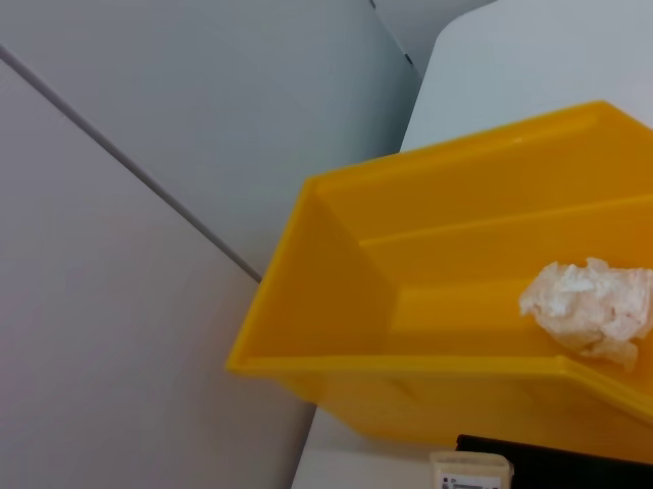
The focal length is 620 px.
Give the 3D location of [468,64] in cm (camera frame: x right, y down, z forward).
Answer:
(13.9, -17.1, 58.5)

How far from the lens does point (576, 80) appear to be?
48.3 cm

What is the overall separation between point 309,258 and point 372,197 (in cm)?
5.4

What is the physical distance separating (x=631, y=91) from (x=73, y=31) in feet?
1.21

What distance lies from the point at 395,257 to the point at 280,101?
0.560 ft

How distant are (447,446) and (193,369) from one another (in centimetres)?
15.4

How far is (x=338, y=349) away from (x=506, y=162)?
152mm

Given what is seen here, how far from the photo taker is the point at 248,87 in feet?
1.54

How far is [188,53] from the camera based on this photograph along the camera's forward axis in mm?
423

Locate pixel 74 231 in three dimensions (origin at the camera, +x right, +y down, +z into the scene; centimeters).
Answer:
(-12.7, -0.8, 32.5)

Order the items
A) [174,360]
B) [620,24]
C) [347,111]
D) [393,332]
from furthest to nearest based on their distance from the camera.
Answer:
[347,111]
[620,24]
[393,332]
[174,360]

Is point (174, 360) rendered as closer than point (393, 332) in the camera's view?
Yes

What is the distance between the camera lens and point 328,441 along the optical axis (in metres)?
0.41

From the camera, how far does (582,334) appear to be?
1.023 feet

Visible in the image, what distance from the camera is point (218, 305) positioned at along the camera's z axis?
39.5 centimetres

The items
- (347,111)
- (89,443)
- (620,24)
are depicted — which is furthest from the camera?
(347,111)

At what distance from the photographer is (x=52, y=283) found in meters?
0.31

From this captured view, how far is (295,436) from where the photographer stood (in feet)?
1.41

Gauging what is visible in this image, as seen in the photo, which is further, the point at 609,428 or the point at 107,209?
the point at 107,209

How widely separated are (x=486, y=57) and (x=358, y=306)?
0.30m

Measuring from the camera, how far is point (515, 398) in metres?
0.25

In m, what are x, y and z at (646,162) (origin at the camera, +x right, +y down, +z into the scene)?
(0.152, -0.040, 0.293)

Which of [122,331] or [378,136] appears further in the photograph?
[378,136]
